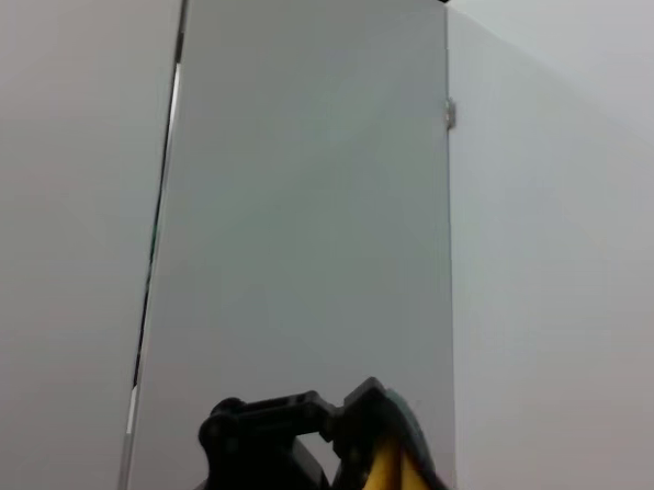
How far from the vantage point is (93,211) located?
0.718m

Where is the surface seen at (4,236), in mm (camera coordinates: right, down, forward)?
(-321, -9, 674)

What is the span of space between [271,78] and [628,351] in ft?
1.738

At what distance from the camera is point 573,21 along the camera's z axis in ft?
2.690

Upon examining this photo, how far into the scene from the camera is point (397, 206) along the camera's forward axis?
891 mm

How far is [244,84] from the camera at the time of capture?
841mm

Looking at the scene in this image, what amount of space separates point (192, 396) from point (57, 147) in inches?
11.91

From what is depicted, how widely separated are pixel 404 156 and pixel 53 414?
1.780 ft

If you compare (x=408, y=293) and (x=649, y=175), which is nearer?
(x=649, y=175)

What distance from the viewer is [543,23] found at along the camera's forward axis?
0.863 m

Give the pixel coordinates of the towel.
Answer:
(391, 478)

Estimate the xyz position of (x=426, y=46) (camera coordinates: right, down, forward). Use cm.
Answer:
(15.0, -29.9, 100.2)

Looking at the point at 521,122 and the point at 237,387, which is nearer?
the point at 237,387

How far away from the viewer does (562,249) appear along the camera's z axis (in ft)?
2.467

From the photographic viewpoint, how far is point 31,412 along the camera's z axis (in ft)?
2.097

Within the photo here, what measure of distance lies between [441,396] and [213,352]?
0.298 metres

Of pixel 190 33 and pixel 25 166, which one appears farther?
pixel 190 33

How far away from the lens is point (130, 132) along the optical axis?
2.495 feet
